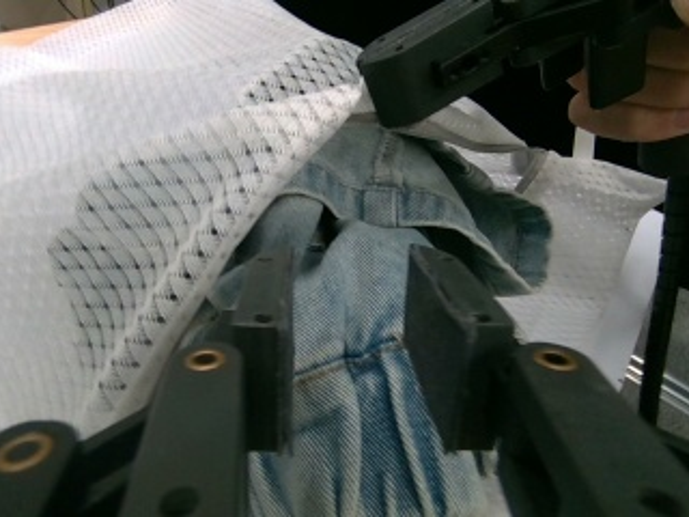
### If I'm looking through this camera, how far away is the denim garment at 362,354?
14cm

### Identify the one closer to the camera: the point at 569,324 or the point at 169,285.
the point at 169,285

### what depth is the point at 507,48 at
15cm

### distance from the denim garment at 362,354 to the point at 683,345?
154cm

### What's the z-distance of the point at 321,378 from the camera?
13cm

